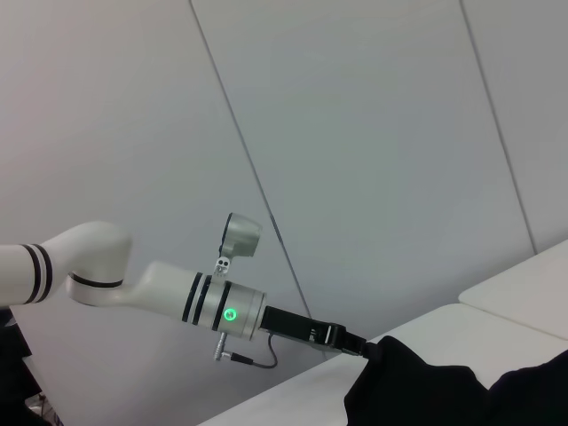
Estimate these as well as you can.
[request] Checking: how far is point x=239, y=273 from my camera right now?
A) 373 millimeters
B) 556 millimeters
C) 830 millimeters
[reply] C) 830 millimeters
[request] Checking: how far is the shirt @ x=444, y=390 from my camera right now?
A) 348 millimeters
B) 520 millimeters
[reply] B) 520 millimeters
[request] Checking: how far is point x=285, y=83 from my camera right now?
A) 1630 millimeters
B) 797 millimeters
C) 1139 millimeters
D) 557 millimeters
[reply] B) 797 millimeters
[request] Checking: how far is point x=234, y=270 from my camera right now?
A) 829 millimeters
B) 1314 millimeters
C) 330 millimeters
D) 523 millimeters
[reply] A) 829 millimeters
